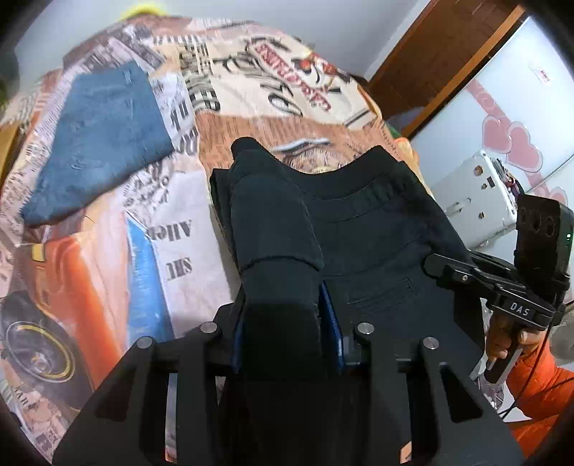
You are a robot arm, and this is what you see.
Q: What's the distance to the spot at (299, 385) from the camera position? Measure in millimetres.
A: The depth is 66 millimetres.
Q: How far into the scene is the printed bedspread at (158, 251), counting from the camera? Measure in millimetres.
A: It's roughly 162 millimetres from the lens.
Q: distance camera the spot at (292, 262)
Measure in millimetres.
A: It's roughly 95 millimetres from the lens.
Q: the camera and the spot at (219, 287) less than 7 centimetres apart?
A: nope
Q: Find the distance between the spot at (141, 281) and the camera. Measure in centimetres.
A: It's roughly 14.7 centimetres from the lens.
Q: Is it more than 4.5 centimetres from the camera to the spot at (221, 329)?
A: yep
